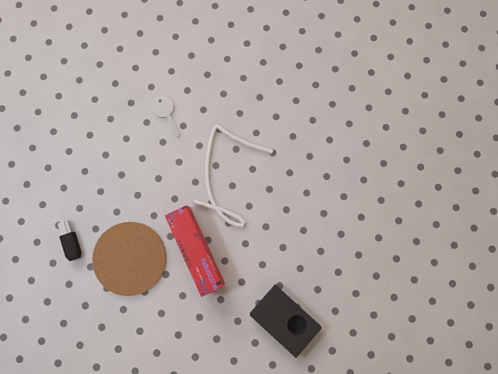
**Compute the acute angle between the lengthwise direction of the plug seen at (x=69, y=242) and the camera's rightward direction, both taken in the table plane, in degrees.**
70

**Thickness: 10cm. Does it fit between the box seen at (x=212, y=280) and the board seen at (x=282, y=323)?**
Nope

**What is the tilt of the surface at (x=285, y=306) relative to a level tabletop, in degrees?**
0

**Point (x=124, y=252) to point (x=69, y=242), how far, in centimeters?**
6

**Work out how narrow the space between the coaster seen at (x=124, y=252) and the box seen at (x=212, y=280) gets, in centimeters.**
2

